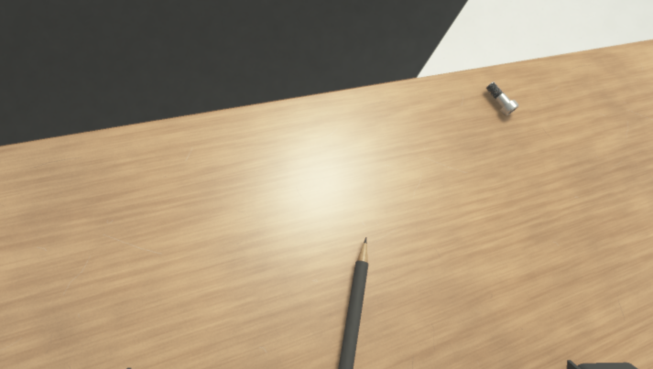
the bolt seen at (502, 99) camera range: 33.4 centimeters.
pixel (179, 180) camera range: 25.0 centimeters.
the pen seen at (352, 329) camera range: 23.0 centimeters.
pixel (512, 345) camera range: 25.7 centimeters.
pixel (391, 199) camera range: 28.1 centimeters.
pixel (416, 58) camera range: 93.6 centimeters.
pixel (395, 290) z-depth: 25.4 centimeters.
pixel (271, 345) camera depth: 22.3 centimeters.
